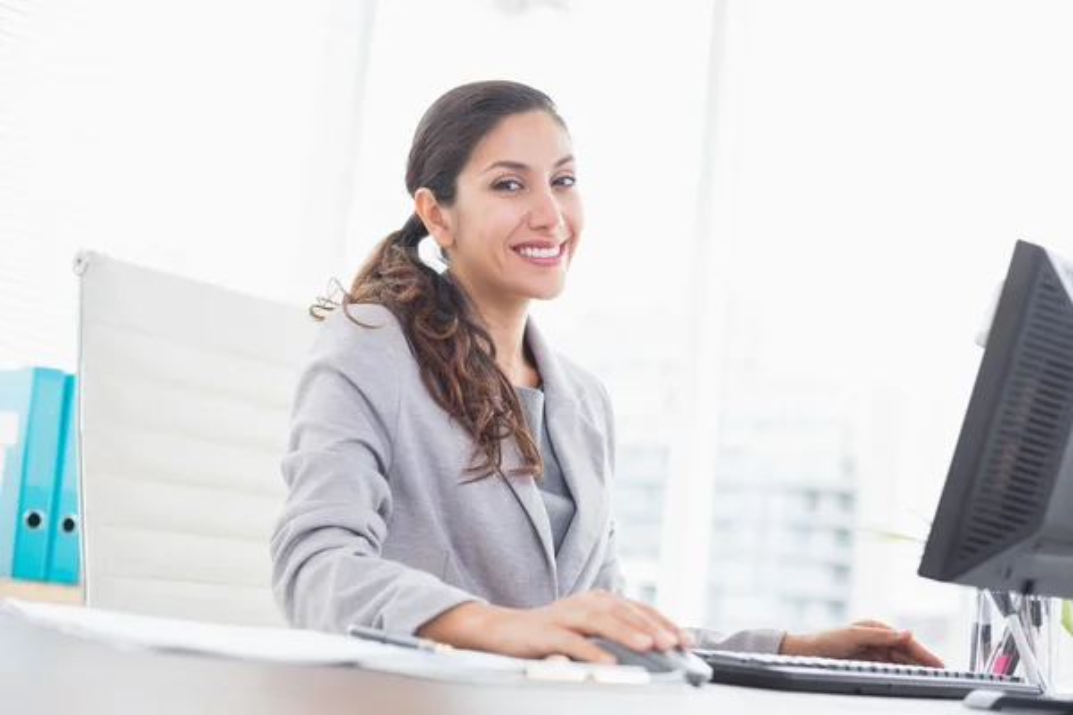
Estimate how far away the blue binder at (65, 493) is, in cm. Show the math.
Edges: (65, 375), (65, 584)
Real span across the line of sight ≈ 39.9 cm
Span in pixels = 584 - 375 = 209 px
Focal length ≈ 1240 px
Distance = focal length × real span / span in pixels = 1240 × 39.9 / 209 = 236.7 cm
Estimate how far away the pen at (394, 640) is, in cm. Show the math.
Edges: (348, 629), (452, 649)
Real span across the line of sight ≈ 5.7 cm
Span in pixels = √((452 - 348)² + (649 - 629)²) = 106 px
Distance = focal length × real span / span in pixels = 1240 × 5.7 / 106 = 66.7 cm
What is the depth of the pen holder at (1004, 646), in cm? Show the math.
Edges: (978, 590), (1050, 688)
Real span across the line of sight ≈ 11.3 cm
Span in pixels = √((1050 - 978)² + (688 - 590)²) = 122 px
Distance = focal length × real span / span in pixels = 1240 × 11.3 / 122 = 114.9 cm
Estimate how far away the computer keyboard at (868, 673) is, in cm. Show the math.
Edges: (710, 666), (1038, 693)
Real span across the line of sight ≈ 24.0 cm
Span in pixels = √((1038 - 710)² + (693 - 666)²) = 329 px
Distance = focal length × real span / span in pixels = 1240 × 24.0 / 329 = 90.5 cm
